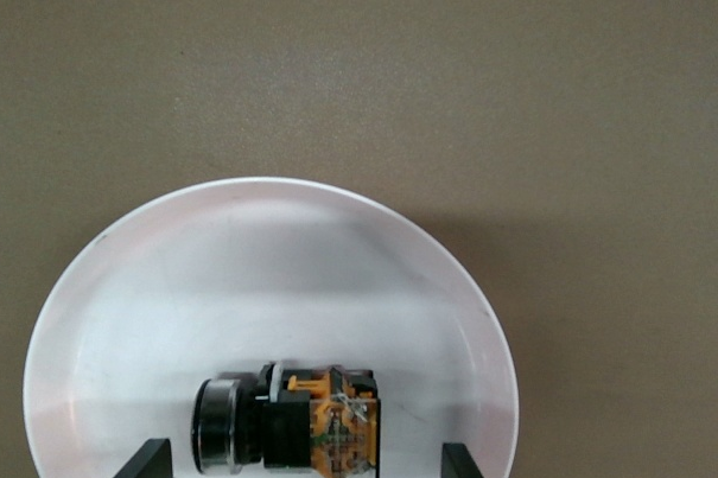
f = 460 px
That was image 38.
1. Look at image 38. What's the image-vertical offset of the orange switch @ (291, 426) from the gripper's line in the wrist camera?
1.1 cm up in the tool frame.
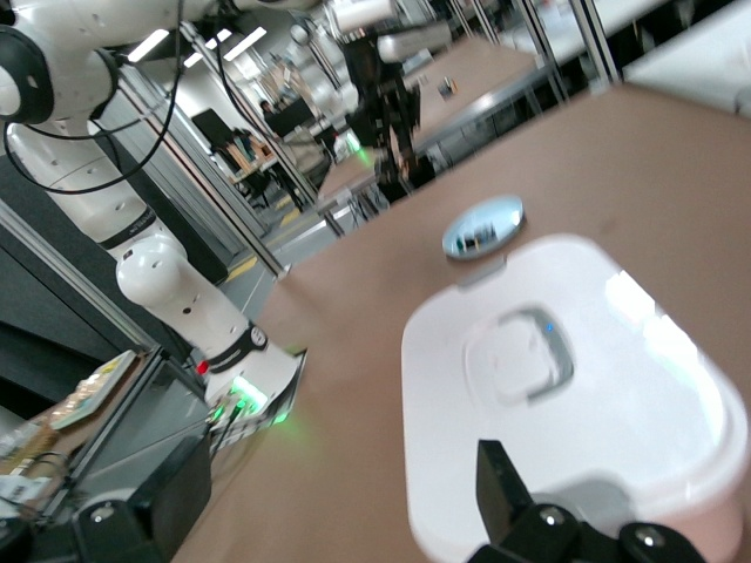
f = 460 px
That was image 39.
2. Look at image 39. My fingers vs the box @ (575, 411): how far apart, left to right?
Just about 15.7 cm right.
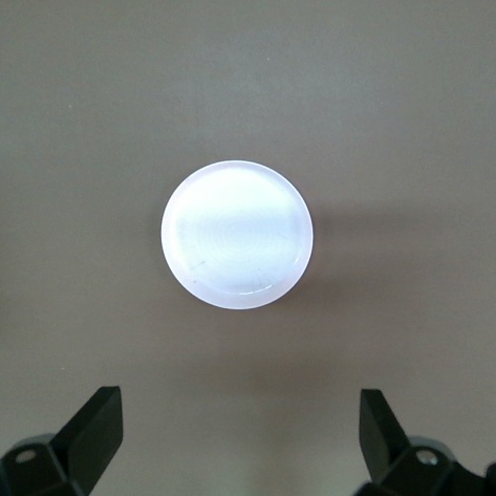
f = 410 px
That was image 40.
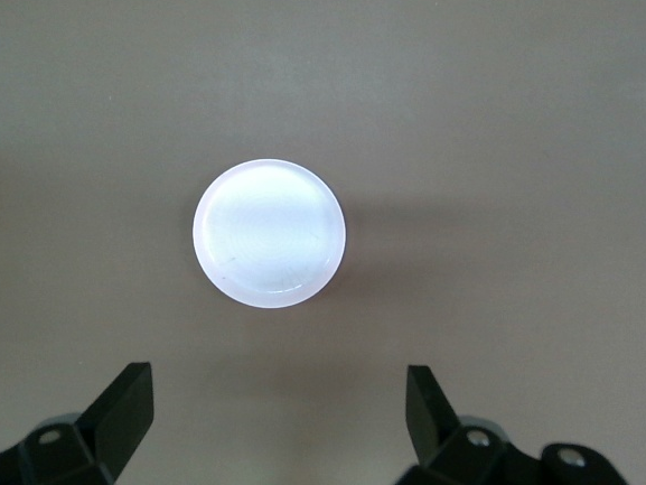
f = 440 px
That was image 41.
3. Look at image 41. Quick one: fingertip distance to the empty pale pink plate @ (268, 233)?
Around 38.3 cm to the empty pale pink plate @ (268, 233).
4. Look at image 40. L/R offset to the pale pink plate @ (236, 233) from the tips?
For the pale pink plate @ (236, 233): 3.0 cm left.
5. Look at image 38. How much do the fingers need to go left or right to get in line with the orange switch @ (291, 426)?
0.7 cm left, roughly.
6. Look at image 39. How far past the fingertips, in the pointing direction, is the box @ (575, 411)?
16.0 cm from the fingertips.
